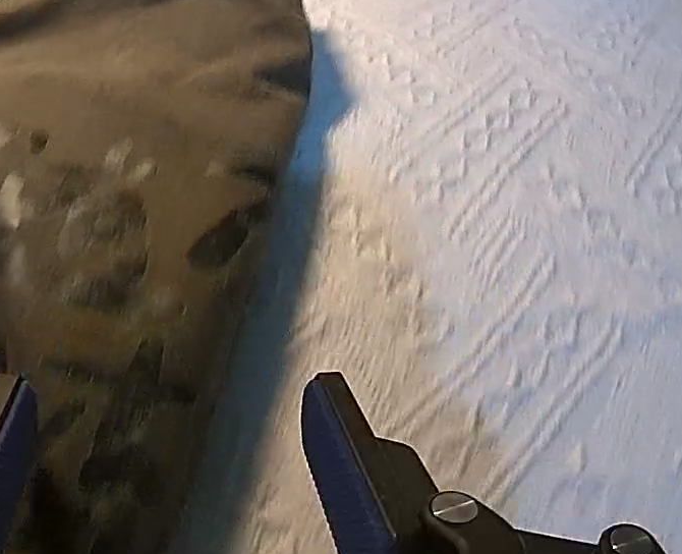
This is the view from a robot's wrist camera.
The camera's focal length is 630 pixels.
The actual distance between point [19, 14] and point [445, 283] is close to 8.8in.
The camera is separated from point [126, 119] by 8.0in.
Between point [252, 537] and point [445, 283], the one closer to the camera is point [252, 537].
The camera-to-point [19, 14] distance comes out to 9.7in.
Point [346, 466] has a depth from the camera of 3.8in.
